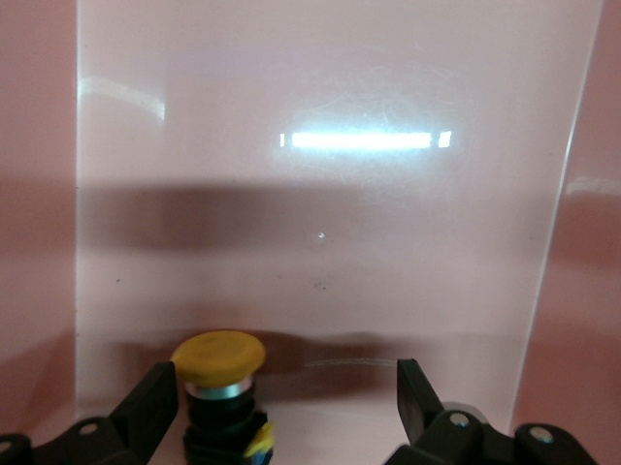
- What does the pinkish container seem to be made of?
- Glossy plastic, it seems.
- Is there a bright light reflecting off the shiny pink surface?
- Yes, there is.
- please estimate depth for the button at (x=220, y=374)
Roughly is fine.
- 0.14 m
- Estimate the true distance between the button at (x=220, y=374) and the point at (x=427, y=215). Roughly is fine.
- 0.11 m
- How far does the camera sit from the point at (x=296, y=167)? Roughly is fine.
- 0.17 m
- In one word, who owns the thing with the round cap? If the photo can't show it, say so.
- Unknown
